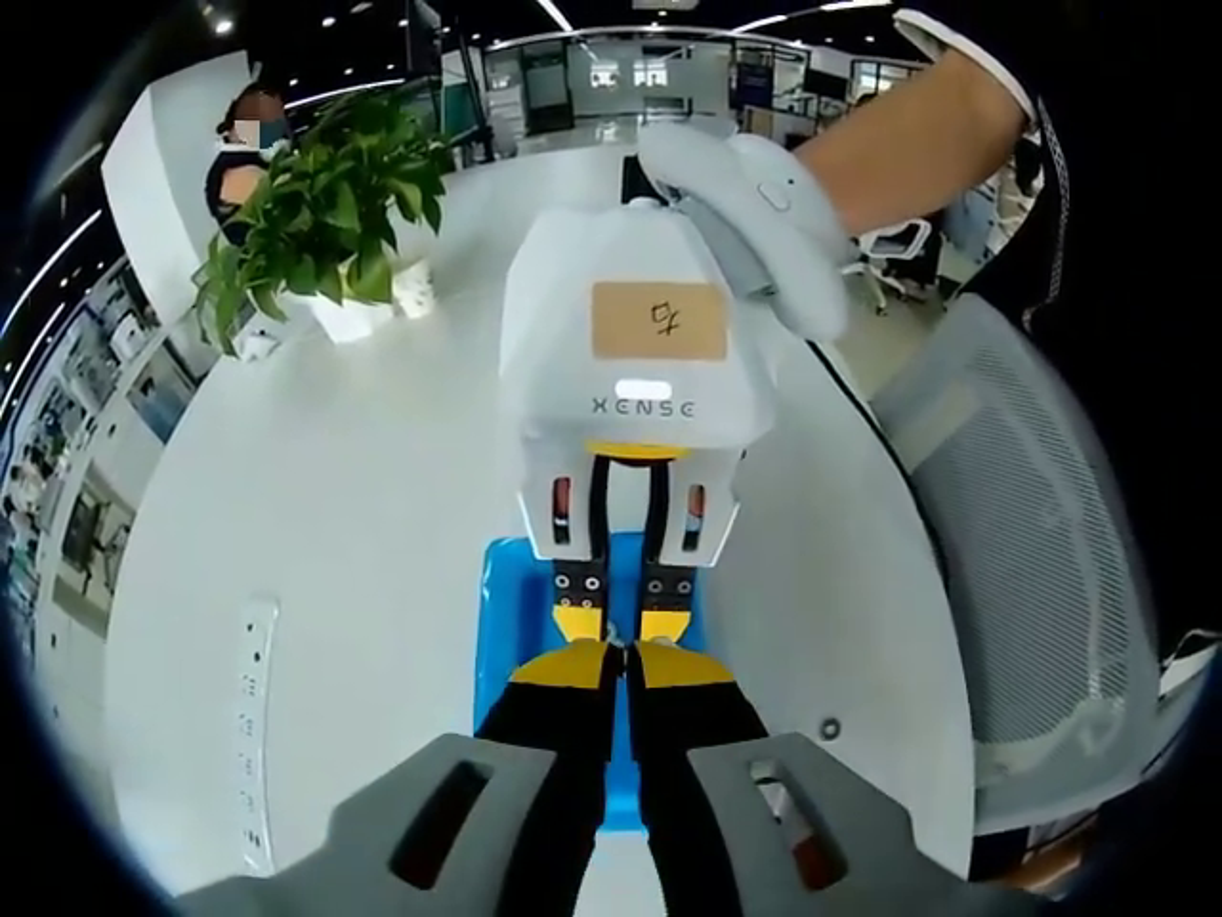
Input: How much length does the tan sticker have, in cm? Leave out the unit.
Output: 2.6
